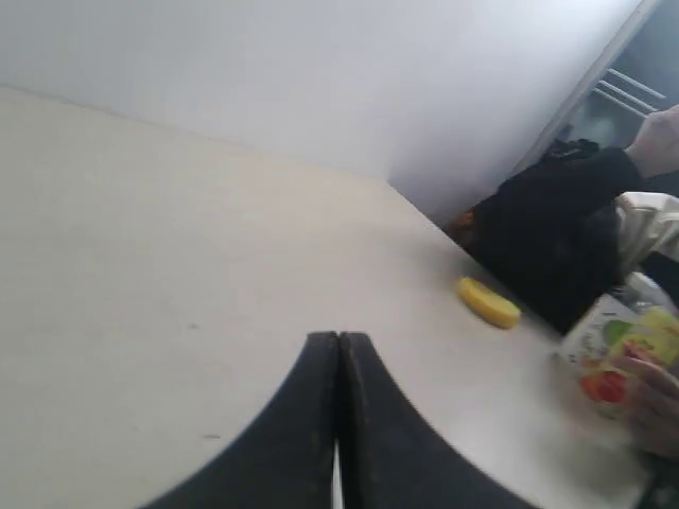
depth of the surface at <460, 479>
about 2.6 in
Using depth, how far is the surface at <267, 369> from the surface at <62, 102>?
about 17.8 in
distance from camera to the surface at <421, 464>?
about 2.7 in
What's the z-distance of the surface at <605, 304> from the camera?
about 30.2 in
